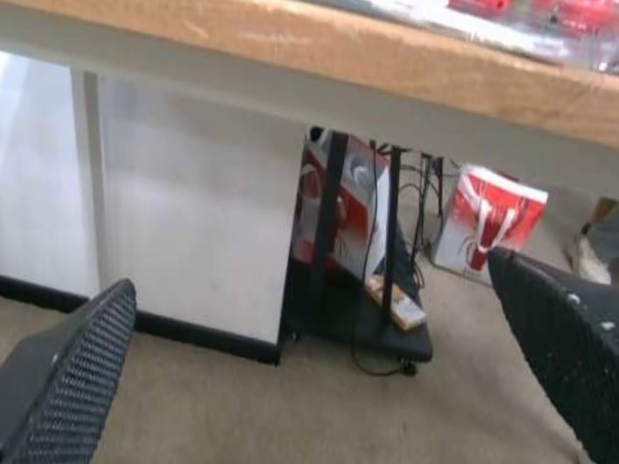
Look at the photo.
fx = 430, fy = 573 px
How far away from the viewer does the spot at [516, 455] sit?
1.059 m
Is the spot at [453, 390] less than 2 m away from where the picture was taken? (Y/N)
Y
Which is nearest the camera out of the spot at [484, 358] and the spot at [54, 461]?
the spot at [54, 461]
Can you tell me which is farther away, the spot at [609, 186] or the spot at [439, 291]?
the spot at [439, 291]
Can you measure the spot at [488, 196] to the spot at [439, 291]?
0.302 m
